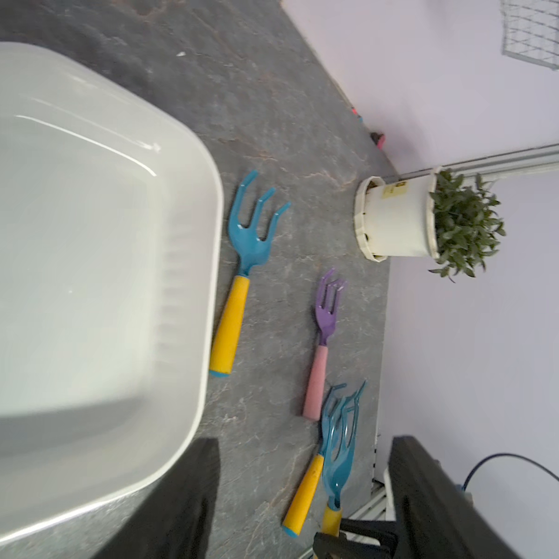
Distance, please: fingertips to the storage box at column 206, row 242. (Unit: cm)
19.7 centimetres

